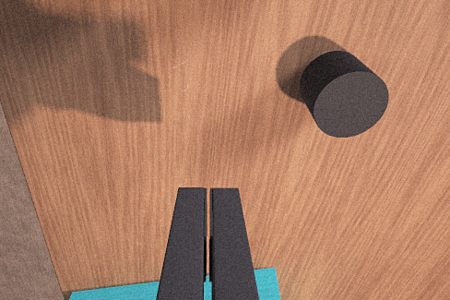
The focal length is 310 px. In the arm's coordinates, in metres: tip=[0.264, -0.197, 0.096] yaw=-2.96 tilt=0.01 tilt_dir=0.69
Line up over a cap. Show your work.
Cap: pixel (343, 94)
Spot straight below the gripper: (210, 122)
Offset right in the image ≈ 0.056 m
Offset up in the image ≈ 0.029 m
Image right, in the arm's axes = (cos(yaw), sin(yaw)) = (cos(-2.96), sin(-2.96)) = (-0.984, -0.181)
Image up, in the arm's axes = (-sin(yaw), cos(yaw)) = (0.181, -0.984)
Move = offset right × image right + offset up × image up = 0.056 × (-0.984, -0.181) + 0.029 × (0.181, -0.984) = (-0.050, -0.039) m
Goal = tip + move = (0.264, -0.197) + (-0.050, -0.039) = (0.214, -0.236) m
Distance to move = √((-0.050)² + (-0.039)²) = 0.063 m
Lined up before the move (within 0.02 m)? 0.063 ≥ 0.02, so no
